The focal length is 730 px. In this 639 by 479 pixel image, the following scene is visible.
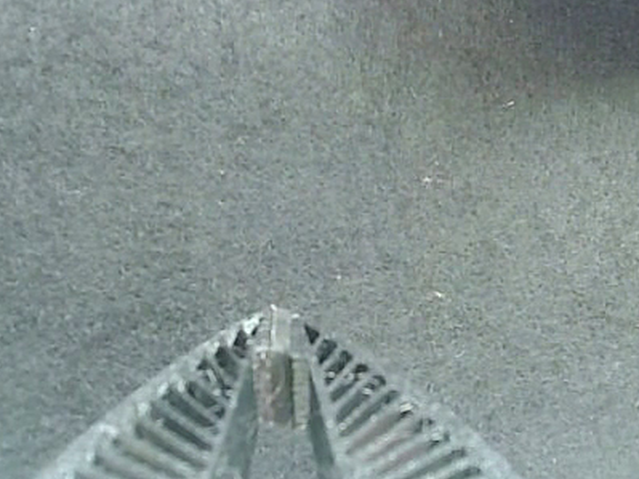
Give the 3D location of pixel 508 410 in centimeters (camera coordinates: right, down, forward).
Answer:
(4.2, 3.8, 16.3)

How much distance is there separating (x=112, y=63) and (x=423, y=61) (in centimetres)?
7.2

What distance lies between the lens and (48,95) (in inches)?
6.06

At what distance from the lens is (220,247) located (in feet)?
0.511

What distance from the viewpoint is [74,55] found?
0.514 ft

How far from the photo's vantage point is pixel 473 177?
0.172m

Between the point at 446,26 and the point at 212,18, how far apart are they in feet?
0.187

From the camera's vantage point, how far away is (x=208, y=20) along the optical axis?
16.5cm

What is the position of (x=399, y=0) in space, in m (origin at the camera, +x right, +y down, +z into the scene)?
(0.020, -0.058, 0.176)

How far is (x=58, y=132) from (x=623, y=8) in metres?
0.144

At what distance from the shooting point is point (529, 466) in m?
0.162

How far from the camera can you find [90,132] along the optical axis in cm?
15.5

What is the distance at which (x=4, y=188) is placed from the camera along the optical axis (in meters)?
0.149

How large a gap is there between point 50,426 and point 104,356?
16mm

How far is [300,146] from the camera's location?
16.4cm

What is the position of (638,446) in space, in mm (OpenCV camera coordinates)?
(72, 47, 168)
